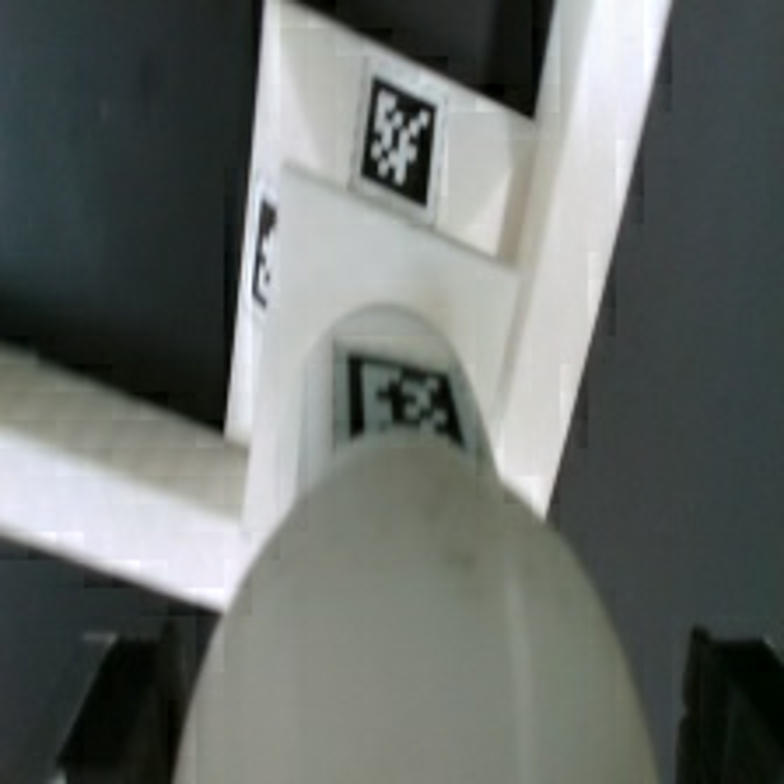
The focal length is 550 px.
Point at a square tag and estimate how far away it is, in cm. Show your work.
Location: (397, 145)
Edges: (357, 139), (440, 150)
Apparent size = √((440 − 357)² + (150 − 139)²) = 84 px
Actual size ≈ 2.5 cm
Distance = focal length × actual size ÷ apparent size = 550 × 2.5 ÷ 84 = 16.4 cm
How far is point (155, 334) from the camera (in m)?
0.193
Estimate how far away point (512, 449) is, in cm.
17.7
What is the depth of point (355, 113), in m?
0.165
